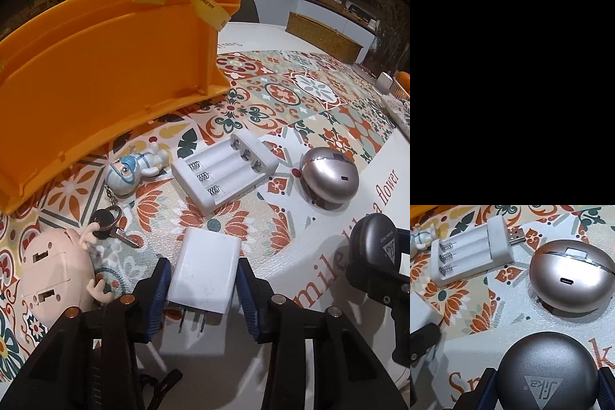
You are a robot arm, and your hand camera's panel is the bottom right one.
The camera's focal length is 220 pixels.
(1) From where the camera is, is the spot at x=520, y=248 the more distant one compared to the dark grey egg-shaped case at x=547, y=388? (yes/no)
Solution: yes
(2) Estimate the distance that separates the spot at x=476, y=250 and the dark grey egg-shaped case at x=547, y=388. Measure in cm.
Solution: ~14.0 cm
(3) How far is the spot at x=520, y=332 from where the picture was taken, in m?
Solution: Close to 0.163 m.
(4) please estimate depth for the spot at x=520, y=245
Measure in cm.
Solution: Roughly 18.8 cm from the viewpoint.
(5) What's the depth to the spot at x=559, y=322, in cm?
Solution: 15.7 cm or so.
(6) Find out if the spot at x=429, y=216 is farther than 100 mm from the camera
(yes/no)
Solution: yes
